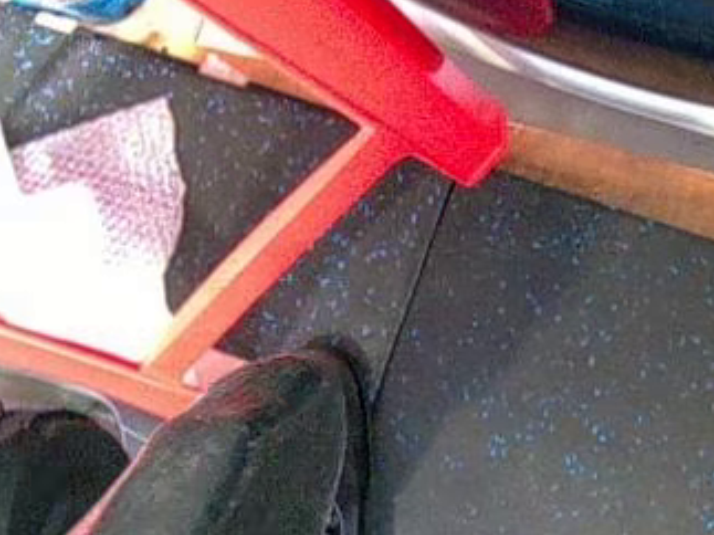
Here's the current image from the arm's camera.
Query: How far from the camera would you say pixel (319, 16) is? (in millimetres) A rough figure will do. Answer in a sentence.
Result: From the look of it, pixel (319, 16) is 436 millimetres from the camera.
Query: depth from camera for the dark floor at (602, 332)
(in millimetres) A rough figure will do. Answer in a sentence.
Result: The dark floor at (602, 332) appears at a camera distance of 603 millimetres.
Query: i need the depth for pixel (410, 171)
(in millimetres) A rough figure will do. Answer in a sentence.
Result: The depth at pixel (410, 171) is 670 millimetres.
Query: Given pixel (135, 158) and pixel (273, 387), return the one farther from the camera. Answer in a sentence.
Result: Of pixel (135, 158) and pixel (273, 387), the camera is farther from pixel (135, 158).
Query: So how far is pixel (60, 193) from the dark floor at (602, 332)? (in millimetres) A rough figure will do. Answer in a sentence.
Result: The actual distance between pixel (60, 193) and the dark floor at (602, 332) is close to 463 millimetres.
